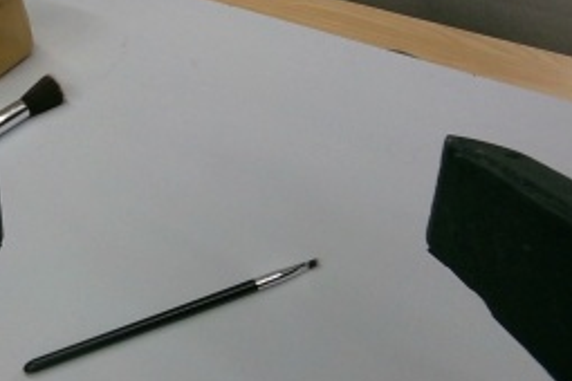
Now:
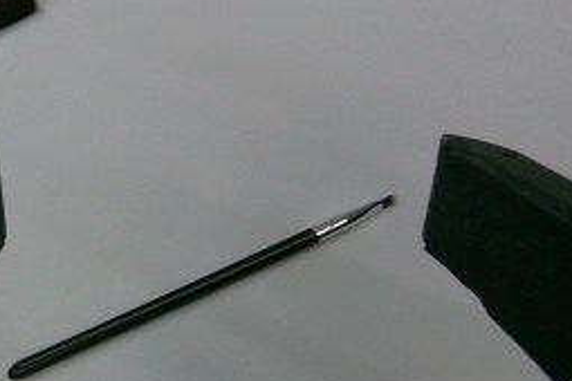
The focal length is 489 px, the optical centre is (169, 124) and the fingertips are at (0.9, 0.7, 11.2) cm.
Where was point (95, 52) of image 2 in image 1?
[106, 138]
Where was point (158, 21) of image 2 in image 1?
[157, 116]
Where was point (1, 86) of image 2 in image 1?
[32, 159]
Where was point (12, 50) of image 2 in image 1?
[42, 132]
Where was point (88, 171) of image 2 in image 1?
[92, 224]
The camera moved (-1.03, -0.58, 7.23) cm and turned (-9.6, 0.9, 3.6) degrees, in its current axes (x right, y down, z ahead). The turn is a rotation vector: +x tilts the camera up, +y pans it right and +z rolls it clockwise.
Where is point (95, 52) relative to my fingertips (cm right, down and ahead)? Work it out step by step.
Same point in image 1: (106, 138)
Lens distortion: small
With the camera's turn undone = (106, 138) rotated by (9.6, -0.9, -3.6) degrees = (96, 60)
Disparity in y = 60 - 52 = 8 px, too small to triangulate
Depth ≈ 24.4 cm
Right of the camera = (x - centre x) × depth / focal length = (95 - 169) × 24.4 / 489 = -3.7 cm
Down from the camera = (y - centre y) × depth / focal length = (52 - 124) × 24.4 / 489 = -3.6 cm
From the fingertips = (right, down, depth) - fingertips = (-3.7, -3.6, 24.4) - (0.9, 0.7, 11.2) = (-4.6, -4.3, 13.2) cm
Between the fingers? no
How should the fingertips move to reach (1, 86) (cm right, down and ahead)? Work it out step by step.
Same point in image 1: (32, 159)
Lens distortion: small, but the shift is too small to rely on once the turn is undone
Depth ≈ 23.4 cm
Right of the camera = (x - centre x) × depth / focal length = (1 - 169) × 23.4 / 489 = -8.0 cm
Down from the camera = (y - centre y) × depth / focal length = (86 - 124) × 23.4 / 489 = -1.8 cm
From the fingertips = (right, down, depth) - fingertips = (-8.0, -1.8, 23.4) - (0.9, 0.7, 11.2) = (-8.9, -2.5, 12.2) cm
Between the fingers? no
